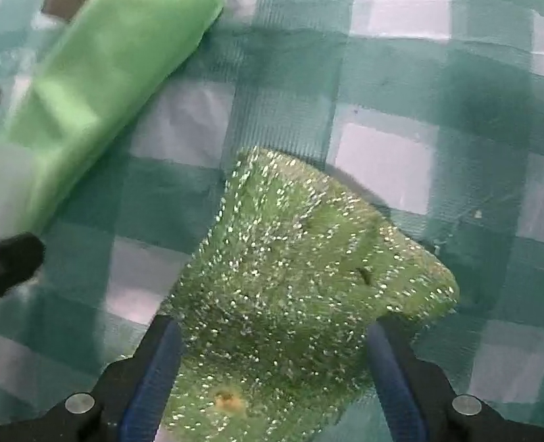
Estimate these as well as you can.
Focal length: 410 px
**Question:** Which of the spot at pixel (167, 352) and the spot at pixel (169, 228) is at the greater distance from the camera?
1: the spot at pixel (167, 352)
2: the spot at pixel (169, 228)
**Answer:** 2: the spot at pixel (169, 228)

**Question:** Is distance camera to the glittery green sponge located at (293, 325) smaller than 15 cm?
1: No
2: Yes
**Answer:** 2: Yes

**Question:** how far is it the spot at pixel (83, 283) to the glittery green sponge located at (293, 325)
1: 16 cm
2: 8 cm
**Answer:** 2: 8 cm

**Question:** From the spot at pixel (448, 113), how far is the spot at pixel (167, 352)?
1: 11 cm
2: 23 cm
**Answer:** 1: 11 cm

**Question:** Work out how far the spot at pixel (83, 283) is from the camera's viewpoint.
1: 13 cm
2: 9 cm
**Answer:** 1: 13 cm

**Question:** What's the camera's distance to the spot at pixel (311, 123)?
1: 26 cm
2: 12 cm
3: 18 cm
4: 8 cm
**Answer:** 2: 12 cm

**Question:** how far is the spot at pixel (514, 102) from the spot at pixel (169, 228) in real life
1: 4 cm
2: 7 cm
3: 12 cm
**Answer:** 3: 12 cm

